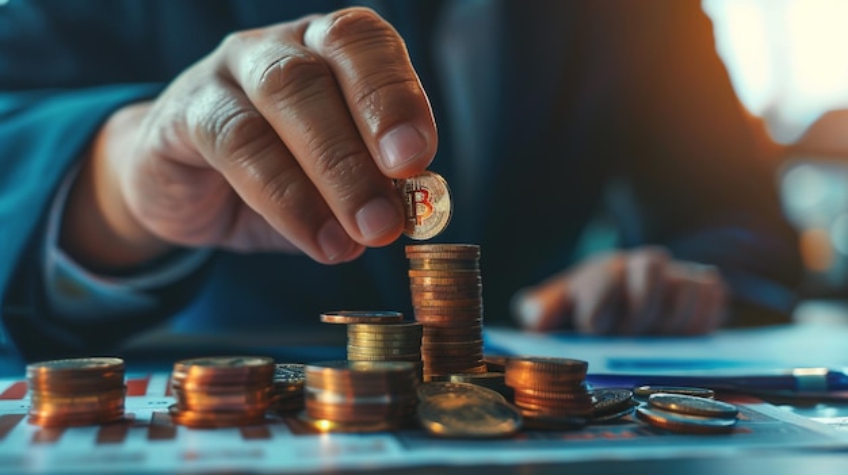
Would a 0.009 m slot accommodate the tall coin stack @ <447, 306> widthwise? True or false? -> false
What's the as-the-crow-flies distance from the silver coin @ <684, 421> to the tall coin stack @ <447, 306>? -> 0.085 m
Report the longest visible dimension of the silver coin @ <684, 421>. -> 0.025 m
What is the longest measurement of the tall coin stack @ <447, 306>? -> 0.041 m
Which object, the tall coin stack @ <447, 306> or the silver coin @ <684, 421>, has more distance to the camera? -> the tall coin stack
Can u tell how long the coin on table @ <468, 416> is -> 0.026 m
